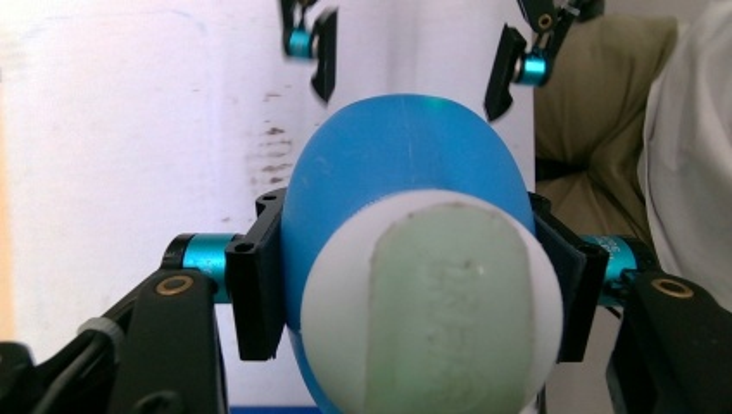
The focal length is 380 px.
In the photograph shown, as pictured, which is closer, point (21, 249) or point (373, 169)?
point (373, 169)

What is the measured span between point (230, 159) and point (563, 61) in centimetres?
39.6

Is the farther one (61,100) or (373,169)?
(61,100)

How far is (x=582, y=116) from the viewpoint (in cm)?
45.3

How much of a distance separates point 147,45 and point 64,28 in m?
0.081

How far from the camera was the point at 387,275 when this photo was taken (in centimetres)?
5.9

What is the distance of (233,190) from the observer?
1.153 ft

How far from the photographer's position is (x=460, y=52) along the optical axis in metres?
0.342

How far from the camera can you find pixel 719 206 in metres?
0.365

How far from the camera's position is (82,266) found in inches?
14.08

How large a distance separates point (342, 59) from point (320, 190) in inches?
11.53

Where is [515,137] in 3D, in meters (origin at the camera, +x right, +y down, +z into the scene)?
(0.137, -0.064, 0.343)

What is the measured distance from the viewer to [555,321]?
64 mm

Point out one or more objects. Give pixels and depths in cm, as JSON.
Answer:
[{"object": "cap", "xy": [432, 311], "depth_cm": 5.9}]

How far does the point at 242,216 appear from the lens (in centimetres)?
35.2

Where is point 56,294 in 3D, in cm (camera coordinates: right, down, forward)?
(-30.0, 8.4, 35.9)

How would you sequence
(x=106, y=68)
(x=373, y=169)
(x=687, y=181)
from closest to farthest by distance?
(x=373, y=169) → (x=106, y=68) → (x=687, y=181)

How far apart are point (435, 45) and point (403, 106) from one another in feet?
0.940
